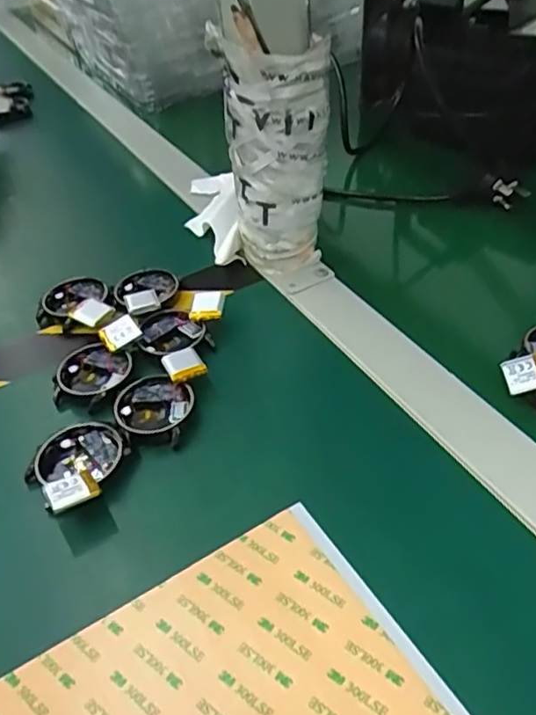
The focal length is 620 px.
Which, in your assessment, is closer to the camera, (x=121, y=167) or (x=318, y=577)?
(x=318, y=577)

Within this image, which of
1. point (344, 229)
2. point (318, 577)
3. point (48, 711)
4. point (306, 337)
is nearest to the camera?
point (48, 711)

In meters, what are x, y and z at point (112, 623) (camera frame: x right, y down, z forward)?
(-0.067, 0.115, 0.272)

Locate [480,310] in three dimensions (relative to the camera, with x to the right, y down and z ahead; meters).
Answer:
(0.260, -0.057, 0.756)

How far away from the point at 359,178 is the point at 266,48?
427 mm

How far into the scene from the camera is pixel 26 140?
2.527ft

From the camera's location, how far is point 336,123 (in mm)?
545

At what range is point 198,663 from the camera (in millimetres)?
257

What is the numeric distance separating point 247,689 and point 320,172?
0.995 feet

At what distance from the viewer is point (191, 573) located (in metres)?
0.29

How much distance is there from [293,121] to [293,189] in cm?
4.6

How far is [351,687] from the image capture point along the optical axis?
246 millimetres

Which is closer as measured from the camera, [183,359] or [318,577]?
[318,577]

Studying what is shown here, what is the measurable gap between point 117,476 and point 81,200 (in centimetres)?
57.3

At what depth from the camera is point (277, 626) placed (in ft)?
0.87

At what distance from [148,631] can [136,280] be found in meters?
0.25

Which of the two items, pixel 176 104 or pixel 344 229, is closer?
pixel 344 229

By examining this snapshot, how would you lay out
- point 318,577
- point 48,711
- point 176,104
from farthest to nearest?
point 176,104 > point 318,577 > point 48,711

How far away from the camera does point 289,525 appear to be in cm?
30.0

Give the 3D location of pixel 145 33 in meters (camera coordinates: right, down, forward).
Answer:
(-0.142, -0.375, 0.716)

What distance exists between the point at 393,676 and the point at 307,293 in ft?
0.84

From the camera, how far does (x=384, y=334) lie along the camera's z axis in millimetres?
391

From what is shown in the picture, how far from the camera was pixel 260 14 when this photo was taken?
0.33 meters
